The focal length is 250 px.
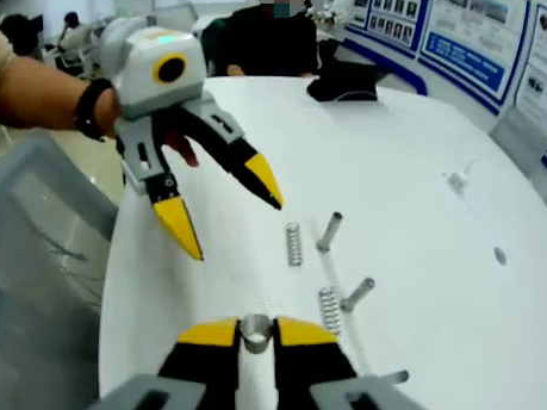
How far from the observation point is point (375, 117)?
0.573 metres

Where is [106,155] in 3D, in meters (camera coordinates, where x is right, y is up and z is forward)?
(-1.307, 0.388, 1.631)

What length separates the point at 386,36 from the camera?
249.7 cm

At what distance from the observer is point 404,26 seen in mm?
2126

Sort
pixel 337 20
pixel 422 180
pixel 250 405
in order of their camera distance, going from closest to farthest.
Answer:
pixel 250 405 → pixel 422 180 → pixel 337 20

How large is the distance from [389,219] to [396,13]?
331.8 centimetres

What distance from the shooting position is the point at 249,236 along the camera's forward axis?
0.290 metres

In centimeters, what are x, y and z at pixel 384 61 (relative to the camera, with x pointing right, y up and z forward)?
(150.5, 188.9, 270.6)

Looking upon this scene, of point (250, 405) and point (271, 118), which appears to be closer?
point (250, 405)

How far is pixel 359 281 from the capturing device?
26.2 cm

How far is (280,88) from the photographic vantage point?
0.620m

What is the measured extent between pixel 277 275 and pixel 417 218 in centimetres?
23.9

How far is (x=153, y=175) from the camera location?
0.165 m

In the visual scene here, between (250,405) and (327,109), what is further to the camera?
(327,109)

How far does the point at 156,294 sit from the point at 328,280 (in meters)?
0.182

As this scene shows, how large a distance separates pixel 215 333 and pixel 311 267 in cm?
19.7

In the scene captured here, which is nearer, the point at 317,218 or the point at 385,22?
the point at 317,218

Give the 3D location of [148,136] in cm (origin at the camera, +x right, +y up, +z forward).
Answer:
(-9.8, 5.4, 17.4)

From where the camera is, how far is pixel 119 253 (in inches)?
9.75

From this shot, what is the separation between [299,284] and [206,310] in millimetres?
99

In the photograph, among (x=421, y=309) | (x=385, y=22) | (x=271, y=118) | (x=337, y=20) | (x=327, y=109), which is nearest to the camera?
(x=421, y=309)

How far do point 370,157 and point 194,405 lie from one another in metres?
0.458

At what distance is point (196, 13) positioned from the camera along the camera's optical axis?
2.508 meters
